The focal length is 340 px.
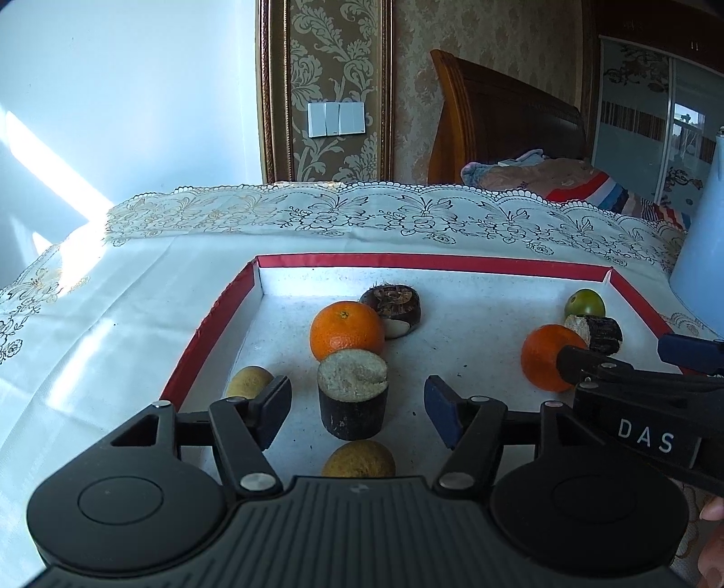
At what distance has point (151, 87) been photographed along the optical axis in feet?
1.71

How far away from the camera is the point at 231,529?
0.04 m

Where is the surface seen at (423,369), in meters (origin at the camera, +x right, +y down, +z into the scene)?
(0.040, 0.041, 0.200)

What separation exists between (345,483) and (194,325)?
0.683 feet

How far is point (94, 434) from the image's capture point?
143 mm

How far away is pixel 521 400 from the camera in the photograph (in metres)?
0.17

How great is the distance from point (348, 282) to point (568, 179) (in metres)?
1.33

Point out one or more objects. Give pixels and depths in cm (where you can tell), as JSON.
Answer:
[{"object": "red-rimmed tray", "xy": [213, 326], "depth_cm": 19.0}, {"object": "yellowish round fruit", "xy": [249, 380], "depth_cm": 16.1}, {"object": "dark sugarcane stub", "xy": [353, 398], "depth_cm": 14.0}, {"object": "orange", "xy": [346, 330], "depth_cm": 18.2}, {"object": "lace-edged tablecloth", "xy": [113, 317]}, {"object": "dark water chestnut", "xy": [394, 308]}]

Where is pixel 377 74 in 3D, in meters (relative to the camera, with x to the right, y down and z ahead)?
(0.055, -0.628, 0.783)

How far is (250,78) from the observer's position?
60.2cm

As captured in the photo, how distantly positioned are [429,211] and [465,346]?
0.26m

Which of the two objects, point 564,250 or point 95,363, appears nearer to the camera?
point 95,363

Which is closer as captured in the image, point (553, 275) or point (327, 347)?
point (327, 347)

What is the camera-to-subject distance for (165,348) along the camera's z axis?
20.9 cm

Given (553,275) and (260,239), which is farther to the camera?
(260,239)

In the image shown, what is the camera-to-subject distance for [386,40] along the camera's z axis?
0.74 m

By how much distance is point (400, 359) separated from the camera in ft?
0.68

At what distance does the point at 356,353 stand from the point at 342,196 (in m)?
0.36
